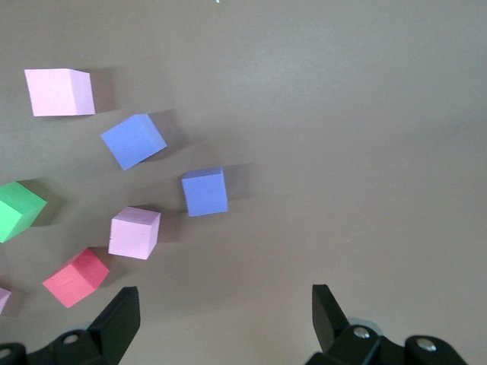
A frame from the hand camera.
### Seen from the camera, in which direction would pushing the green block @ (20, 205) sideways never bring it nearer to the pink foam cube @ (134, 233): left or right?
left

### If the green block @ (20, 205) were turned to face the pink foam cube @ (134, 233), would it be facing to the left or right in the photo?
right

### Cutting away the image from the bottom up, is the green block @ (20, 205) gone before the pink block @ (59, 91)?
yes

